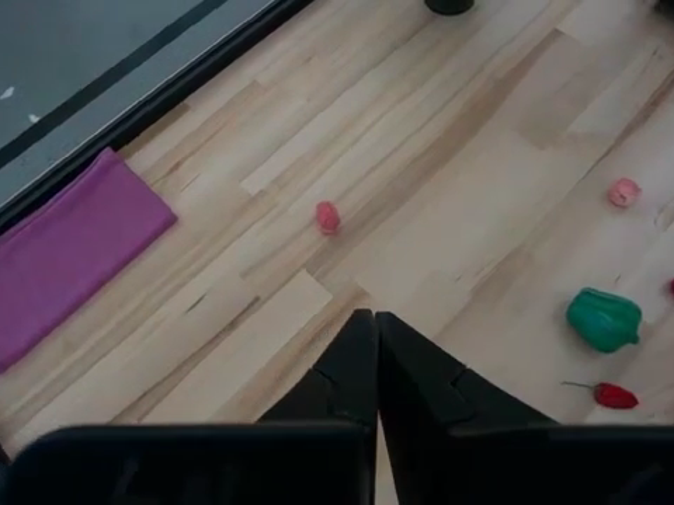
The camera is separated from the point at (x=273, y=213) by 46.9 cm.
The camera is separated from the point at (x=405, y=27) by 55.6 cm.
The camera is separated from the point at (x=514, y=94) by 51.4 cm.
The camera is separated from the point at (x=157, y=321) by 43.2 cm.
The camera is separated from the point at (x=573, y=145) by 48.8 cm.
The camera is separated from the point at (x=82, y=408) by 40.4 cm.
